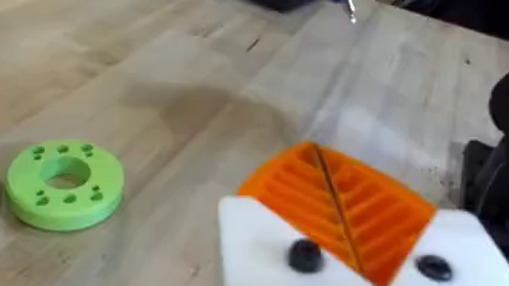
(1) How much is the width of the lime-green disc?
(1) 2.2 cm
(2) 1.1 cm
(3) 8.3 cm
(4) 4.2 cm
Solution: 3
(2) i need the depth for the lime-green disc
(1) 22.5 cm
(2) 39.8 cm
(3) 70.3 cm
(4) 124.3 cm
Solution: 2
